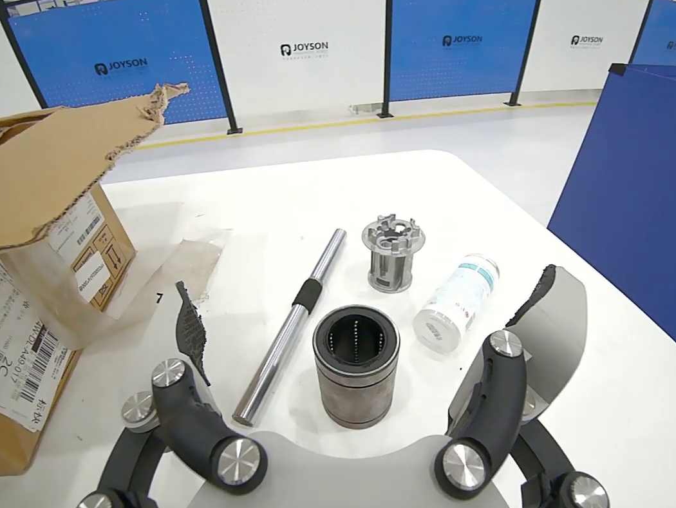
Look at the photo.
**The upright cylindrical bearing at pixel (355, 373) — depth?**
About 16.1 centimeters

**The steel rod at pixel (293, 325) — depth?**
About 25.7 centimeters

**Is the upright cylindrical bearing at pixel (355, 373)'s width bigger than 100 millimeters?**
No

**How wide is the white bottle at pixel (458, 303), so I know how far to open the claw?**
About 3.7 centimeters

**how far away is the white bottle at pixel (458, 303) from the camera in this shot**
About 23.2 centimeters

